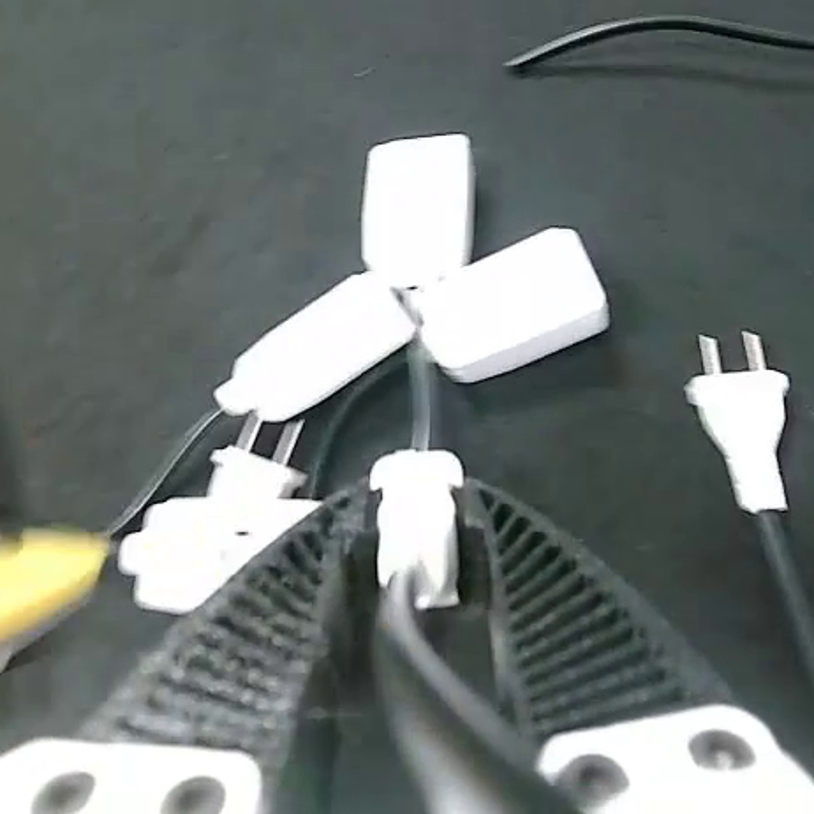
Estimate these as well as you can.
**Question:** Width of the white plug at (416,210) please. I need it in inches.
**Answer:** Probably around 1.3 in.

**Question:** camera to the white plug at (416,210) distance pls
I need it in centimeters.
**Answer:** It's about 23.9 cm away.

